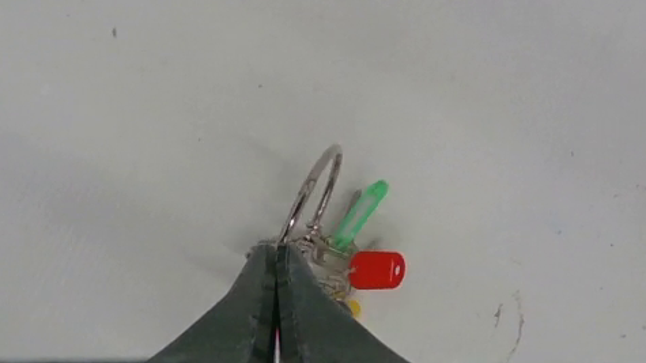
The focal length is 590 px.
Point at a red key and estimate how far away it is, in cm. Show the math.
Position in the image: (378, 265)
Edge pixels: (350, 270), (404, 270)
Size in pixels = 404 - 350 = 54 px
Real size ~ 3.3 cm
Depth = focal length * real size / size in pixels = 590 * 3.3 / 54 = 36.1 cm
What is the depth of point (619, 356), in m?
0.375
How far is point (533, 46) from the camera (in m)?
0.408
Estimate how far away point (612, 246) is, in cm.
38.8
